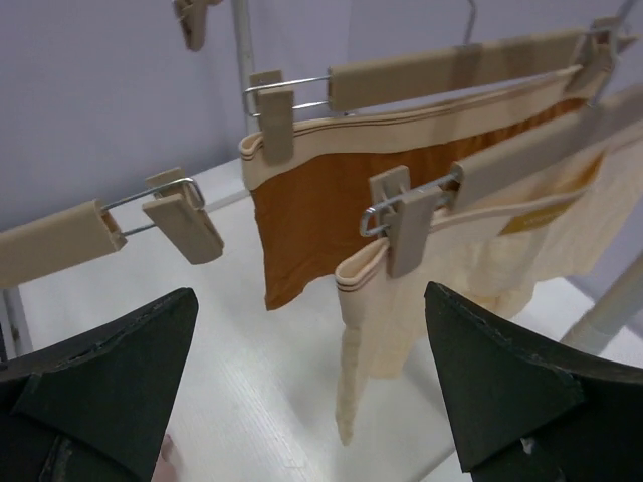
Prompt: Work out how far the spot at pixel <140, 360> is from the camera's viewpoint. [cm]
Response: Around 10.4 cm.

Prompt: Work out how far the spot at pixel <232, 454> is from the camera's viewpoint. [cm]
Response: Around 44.3 cm.

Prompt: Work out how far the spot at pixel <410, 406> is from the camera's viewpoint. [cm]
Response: Around 48.1 cm.

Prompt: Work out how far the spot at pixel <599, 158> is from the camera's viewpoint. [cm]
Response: Around 23.7 cm.

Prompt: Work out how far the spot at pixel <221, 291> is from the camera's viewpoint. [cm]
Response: Around 58.1 cm.

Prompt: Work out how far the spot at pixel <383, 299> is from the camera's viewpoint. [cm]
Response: Around 21.5 cm.

